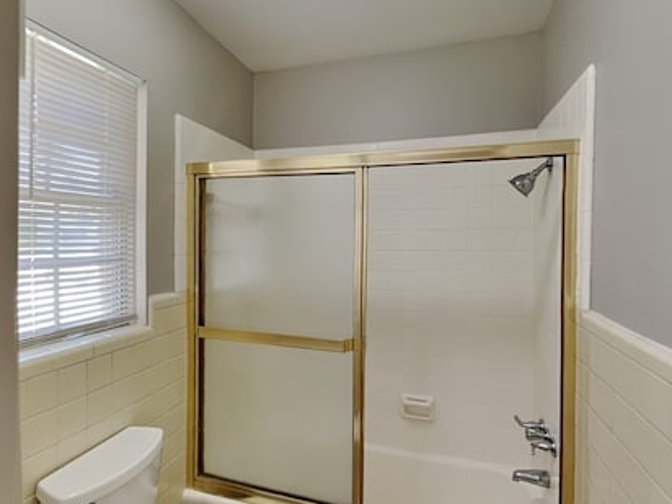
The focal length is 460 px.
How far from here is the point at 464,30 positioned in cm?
235

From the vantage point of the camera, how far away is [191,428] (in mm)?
1961

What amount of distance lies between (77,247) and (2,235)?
1.27 m

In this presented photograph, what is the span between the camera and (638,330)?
1.16 meters

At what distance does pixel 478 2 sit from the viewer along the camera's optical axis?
6.96 feet

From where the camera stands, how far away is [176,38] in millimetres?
2007

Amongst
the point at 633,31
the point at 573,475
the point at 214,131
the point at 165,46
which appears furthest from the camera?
the point at 214,131

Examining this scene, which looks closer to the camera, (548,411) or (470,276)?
(548,411)

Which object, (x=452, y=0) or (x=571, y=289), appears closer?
(x=571, y=289)

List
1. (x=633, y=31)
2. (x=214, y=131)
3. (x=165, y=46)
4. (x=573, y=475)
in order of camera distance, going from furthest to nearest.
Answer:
(x=214, y=131), (x=165, y=46), (x=573, y=475), (x=633, y=31)

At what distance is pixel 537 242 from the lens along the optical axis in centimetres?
223

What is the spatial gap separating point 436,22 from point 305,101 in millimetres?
778

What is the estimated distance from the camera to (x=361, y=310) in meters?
1.88

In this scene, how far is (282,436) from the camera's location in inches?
78.7

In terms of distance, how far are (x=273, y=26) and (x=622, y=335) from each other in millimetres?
1918

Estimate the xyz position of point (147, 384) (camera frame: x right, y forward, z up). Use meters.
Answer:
(-0.75, 1.71, -0.52)

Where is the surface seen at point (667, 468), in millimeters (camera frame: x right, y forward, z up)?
(641, 946, -428)

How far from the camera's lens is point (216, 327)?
6.63 feet

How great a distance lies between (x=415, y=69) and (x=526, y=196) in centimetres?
86

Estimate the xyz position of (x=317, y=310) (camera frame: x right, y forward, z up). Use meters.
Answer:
(-0.09, 1.96, -0.26)

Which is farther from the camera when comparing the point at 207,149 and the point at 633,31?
the point at 207,149

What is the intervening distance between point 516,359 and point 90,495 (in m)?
1.99

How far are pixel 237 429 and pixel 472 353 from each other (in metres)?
1.26
